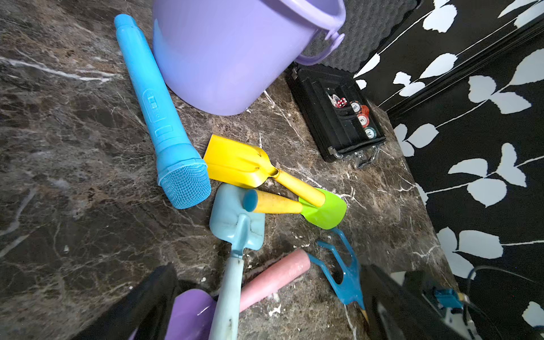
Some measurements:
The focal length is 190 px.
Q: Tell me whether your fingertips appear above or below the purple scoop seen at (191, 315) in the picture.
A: above
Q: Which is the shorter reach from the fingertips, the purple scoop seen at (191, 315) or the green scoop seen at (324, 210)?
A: purple scoop
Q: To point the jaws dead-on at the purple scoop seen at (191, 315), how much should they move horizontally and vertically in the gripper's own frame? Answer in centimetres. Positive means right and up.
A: [-6.9, -10.5]
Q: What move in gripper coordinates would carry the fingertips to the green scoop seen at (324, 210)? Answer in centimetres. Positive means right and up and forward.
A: [9.5, -11.8, 18.9]
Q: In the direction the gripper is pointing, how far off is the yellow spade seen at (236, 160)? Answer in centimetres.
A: 16.2
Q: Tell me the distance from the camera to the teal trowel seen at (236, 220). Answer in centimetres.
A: 20.9
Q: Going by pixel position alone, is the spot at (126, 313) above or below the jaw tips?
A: below
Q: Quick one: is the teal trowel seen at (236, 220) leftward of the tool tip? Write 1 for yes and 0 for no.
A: 1
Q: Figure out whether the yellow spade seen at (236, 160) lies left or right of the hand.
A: left
